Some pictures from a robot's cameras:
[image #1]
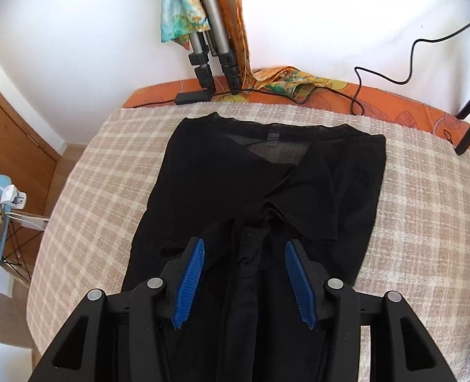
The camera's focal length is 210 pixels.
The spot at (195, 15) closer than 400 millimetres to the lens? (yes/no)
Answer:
yes
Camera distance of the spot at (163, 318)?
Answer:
61 millimetres
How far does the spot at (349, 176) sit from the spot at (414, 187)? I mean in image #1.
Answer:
84 millimetres
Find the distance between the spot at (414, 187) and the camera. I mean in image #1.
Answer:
166 millimetres
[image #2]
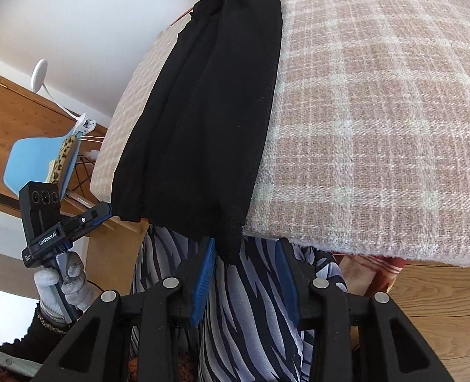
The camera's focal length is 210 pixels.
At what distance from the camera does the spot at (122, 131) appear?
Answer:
417 millimetres
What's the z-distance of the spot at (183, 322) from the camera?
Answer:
64 millimetres
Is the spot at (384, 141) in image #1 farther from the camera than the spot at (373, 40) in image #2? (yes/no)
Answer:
yes
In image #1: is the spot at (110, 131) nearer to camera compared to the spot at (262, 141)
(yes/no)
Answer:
no
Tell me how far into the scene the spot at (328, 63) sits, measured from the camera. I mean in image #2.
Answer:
124 millimetres
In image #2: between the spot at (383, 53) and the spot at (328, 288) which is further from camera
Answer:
the spot at (383, 53)
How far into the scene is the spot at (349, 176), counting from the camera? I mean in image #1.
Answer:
179 millimetres
